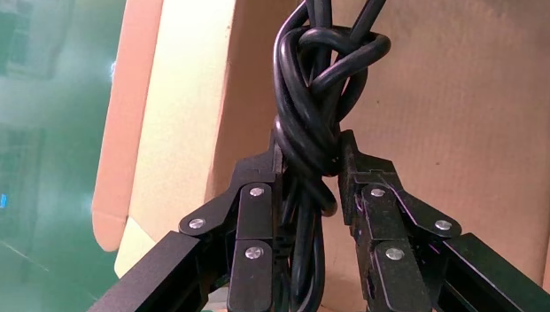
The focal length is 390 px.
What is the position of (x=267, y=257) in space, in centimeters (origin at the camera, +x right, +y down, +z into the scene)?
(-0.2, 2.4, 9.4)

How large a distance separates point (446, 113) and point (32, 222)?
19.58 inches

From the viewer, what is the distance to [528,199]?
18.3cm

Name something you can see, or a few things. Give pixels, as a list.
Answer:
- power cord [317,92]

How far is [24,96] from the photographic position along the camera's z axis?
51.7 centimetres

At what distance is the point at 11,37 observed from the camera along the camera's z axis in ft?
1.80

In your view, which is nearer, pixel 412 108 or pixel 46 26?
pixel 412 108

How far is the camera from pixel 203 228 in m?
0.11

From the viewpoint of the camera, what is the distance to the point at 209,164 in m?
0.24

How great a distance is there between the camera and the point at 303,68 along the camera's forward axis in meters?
0.15

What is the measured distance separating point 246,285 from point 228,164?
163 mm

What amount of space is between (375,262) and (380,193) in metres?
0.03

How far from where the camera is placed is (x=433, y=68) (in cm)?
21.0

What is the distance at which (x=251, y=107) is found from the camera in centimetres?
24.8

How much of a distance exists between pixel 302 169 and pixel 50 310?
445 mm

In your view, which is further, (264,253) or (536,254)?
(536,254)

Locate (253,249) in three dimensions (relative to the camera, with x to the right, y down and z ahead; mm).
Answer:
(-5, 23, 96)
